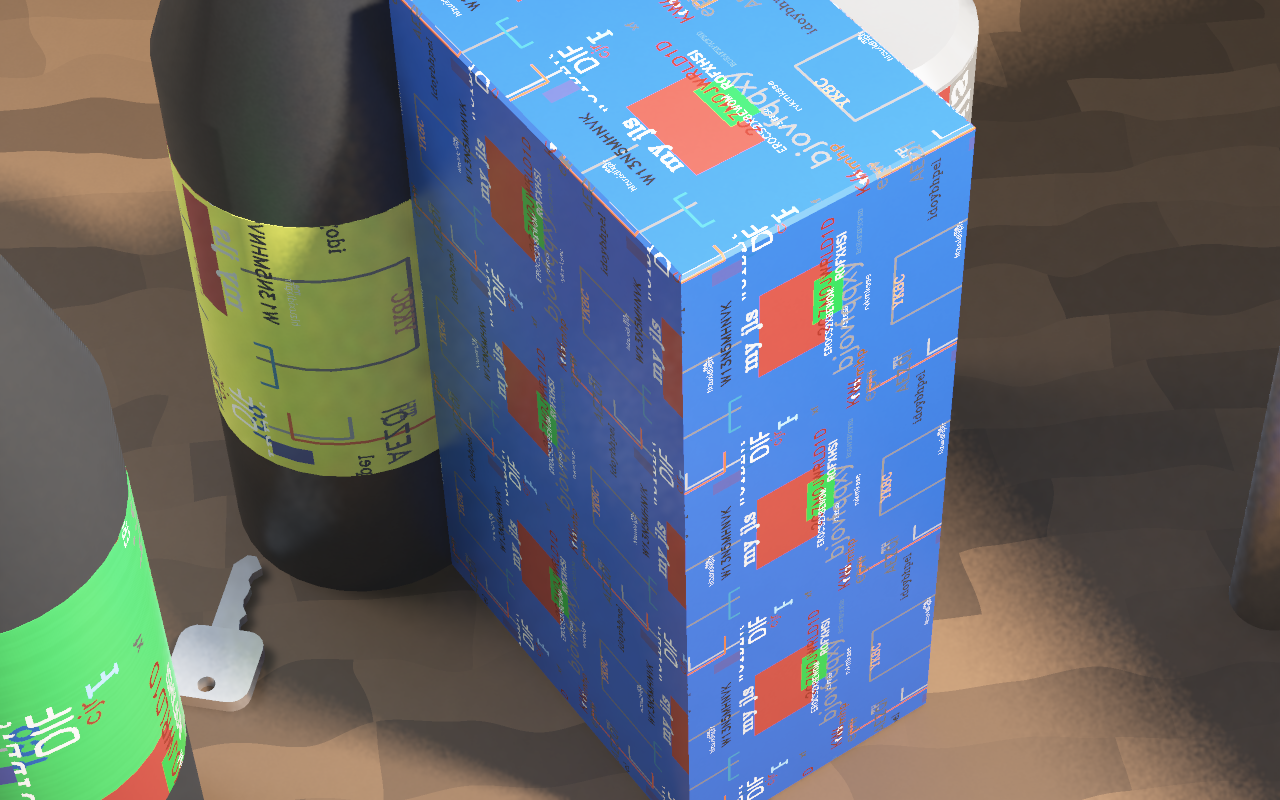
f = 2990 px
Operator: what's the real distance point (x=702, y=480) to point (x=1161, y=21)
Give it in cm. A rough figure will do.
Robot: 30 cm.
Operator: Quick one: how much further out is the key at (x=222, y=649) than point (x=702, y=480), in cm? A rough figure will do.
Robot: 12 cm.
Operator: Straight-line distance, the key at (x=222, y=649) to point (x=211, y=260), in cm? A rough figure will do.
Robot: 10 cm.
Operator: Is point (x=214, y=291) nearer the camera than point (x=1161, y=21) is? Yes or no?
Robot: Yes.
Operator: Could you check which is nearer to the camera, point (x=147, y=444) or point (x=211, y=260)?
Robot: Point (x=211, y=260).
